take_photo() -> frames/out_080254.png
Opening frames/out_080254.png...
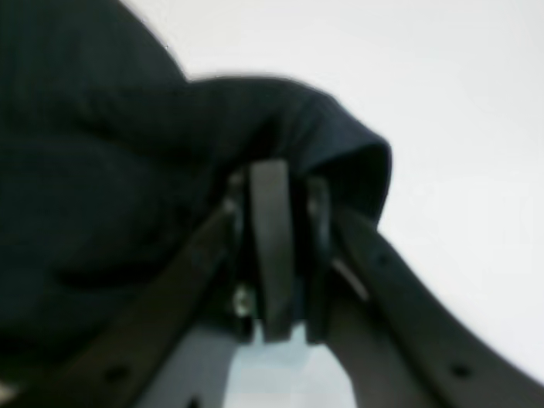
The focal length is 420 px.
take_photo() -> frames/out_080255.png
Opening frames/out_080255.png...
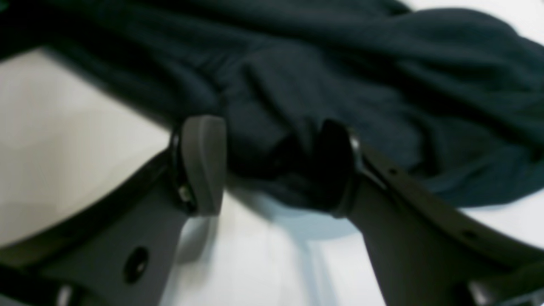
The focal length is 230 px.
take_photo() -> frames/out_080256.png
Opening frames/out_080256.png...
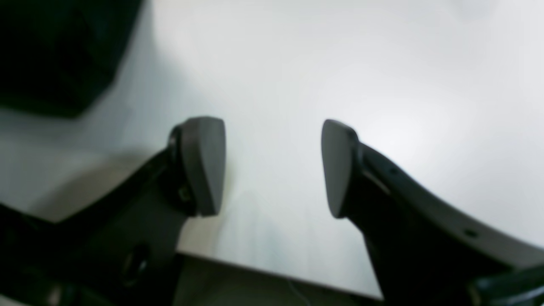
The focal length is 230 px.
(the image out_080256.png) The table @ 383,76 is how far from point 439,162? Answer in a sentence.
distance from point 439,162 to the table @ 383,76 is roughly 83 millimetres

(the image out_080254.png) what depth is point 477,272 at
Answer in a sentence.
The depth at point 477,272 is 181 millimetres.

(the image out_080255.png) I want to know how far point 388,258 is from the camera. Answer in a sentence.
The distance between the lens and point 388,258 is 72 millimetres.

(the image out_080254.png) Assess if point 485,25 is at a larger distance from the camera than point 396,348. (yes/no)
Yes.

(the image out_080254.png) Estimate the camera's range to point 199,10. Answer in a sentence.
The camera is separated from point 199,10 by 267 millimetres.

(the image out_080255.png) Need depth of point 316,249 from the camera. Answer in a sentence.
The depth of point 316,249 is 127 millimetres.

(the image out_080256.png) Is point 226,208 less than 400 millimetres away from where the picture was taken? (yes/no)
Yes.

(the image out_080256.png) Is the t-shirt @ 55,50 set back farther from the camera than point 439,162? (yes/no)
No.

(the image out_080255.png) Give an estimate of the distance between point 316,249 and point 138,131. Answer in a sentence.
Point 138,131 lies at a distance from point 316,249 of about 124 millimetres.

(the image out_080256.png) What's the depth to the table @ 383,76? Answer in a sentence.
The camera sees the table @ 383,76 at a depth of 189 millimetres.

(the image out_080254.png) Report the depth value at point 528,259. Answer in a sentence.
The camera sees point 528,259 at a depth of 181 millimetres.

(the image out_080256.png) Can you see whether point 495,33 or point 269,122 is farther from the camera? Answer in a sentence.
Given point 495,33 and point 269,122, the farther one from the lens is point 495,33.

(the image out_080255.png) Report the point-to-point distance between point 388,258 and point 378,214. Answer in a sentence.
Point 378,214 lies at a distance from point 388,258 of about 13 millimetres.

